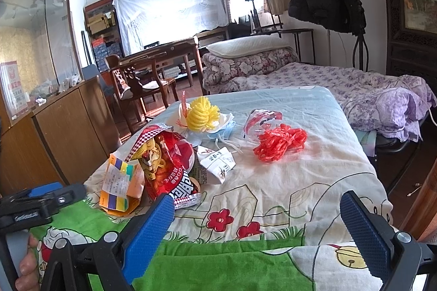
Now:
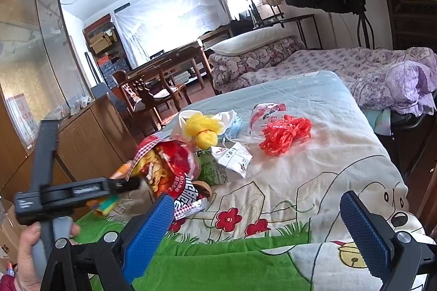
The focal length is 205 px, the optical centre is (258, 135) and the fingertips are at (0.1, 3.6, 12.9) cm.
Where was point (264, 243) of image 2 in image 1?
[259, 246]
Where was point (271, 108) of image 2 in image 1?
[268, 115]
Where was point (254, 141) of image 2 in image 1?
[247, 146]
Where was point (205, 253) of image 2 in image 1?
[199, 253]
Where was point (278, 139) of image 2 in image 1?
[274, 146]
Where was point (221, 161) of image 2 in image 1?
[204, 162]
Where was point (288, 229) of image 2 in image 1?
[283, 233]
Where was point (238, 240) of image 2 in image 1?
[232, 241]
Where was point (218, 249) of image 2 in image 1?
[211, 249]
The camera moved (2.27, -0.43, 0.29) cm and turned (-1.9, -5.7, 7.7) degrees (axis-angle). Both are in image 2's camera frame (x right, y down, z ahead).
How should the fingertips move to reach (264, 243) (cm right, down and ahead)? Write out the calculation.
In image 1: (259, 246)
Lens distortion: large, but it mostly cancels out here
With the camera's turn undone = (259, 246) rotated by (1.9, 5.7, -7.7) degrees = (294, 236)
Disparity in x = 294 - 264 = 30 px
Pixels from centre = 294 - 258 = 36 px
Depth = (focal length × move right - pixels from centre × move ahead) / disparity = (205 × 2.27 - 36 × 0.29) / 30 = (465.35 - 10.44) / 30 = 454.91 / 30 = 15.2 cm
Right of the camera ≈ 0.5 cm
Down from the camera ≈ 8.9 cm
Offset = (right, down, depth) - fingertips = (0.5, 8.9, 15.2) - (0.1, 3.6, 12.9) = (0.4, 5.3, 2.3) cm
Between the fingers? no
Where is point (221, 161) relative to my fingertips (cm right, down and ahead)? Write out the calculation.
In image 1: (204, 162)
Lens distortion: small
With the camera's turn undone = (204, 162) rotated by (1.9, 5.7, -7.7) degrees = (229, 160)
Disparity in x = 229 - 221 = 8 px, too small to triangulate
Estimated depth ≈ 24.4 cm
Right of the camera = (x - centre x) × depth / focal length = (221 - 258) × 24.4 / 205 = -4.4 cm
Down from the camera = (y - centre y) × depth / focal length = (161 - 135) × 24.4 / 205 = 3.1 cm
Offset = (right, down, depth) - fingertips = (-4.4, 3.1, 24.4) - (0.1, 3.6, 12.9) = (-4.5, -0.5, 11.5) cm
Between the fingers? no
